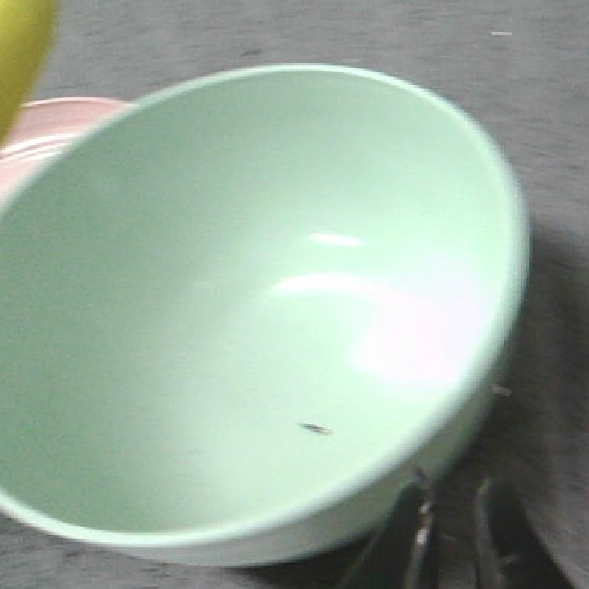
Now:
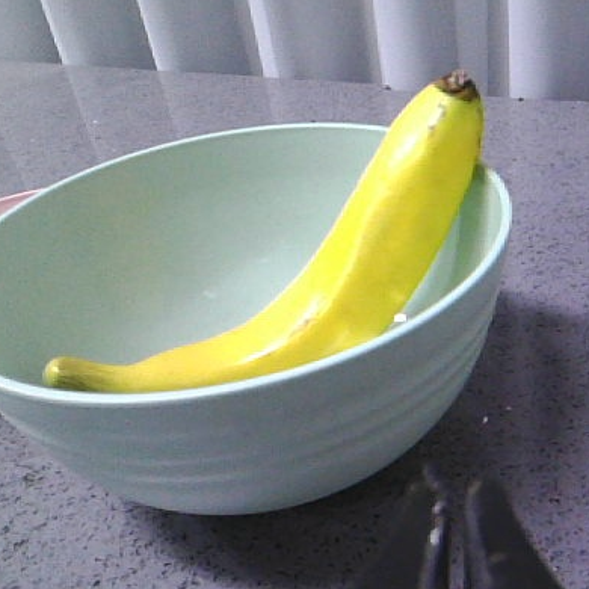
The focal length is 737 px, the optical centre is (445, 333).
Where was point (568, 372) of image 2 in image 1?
[583, 325]
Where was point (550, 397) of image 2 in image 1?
[566, 361]
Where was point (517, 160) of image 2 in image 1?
[506, 10]
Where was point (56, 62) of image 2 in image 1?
out of view
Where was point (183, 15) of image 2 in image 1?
out of view
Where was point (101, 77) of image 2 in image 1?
out of view
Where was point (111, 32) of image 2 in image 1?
out of view
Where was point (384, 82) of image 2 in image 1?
out of view
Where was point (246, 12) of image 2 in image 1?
out of view
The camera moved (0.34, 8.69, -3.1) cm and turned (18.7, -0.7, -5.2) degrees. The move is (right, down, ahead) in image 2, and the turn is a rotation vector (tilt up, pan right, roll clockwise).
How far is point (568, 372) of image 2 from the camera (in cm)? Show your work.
In image 1: (583, 325)
Lens distortion: small
Without the rotation = (583, 325) rotated by (-18.7, 0.7, 5.2) degrees = (589, 588)
Disparity in y = 588 - 372 = 216 px
Pixels from centre = 588 - 333 = 255 px
Depth = (focal length * move down - pixels from centre * move ahead) / disparity = (737 * 8.69 - 255 * (-3.1)) / 216 = (6404.53 - (-790.5)) / 216 = 7195.03 / 216 = 33.3 cm
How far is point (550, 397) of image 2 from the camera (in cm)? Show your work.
In image 1: (566, 361)
Lens distortion: small
Without the rotation = (566, 361) rotated by (-18.7, 0.7, 5.2) degrees = (570, 627)
Disparity in y = 627 - 397 = 230 px
Pixels from centre = 627 - 333 = 294 px
Depth = (focal length * move down - pixels from centre * move ahead) / disparity = (737 * 8.69 - 294 * (-3.1)) / 230 = (6404.53 - (-911.4)) / 230 = 7315.93 / 230 = 31.8 cm
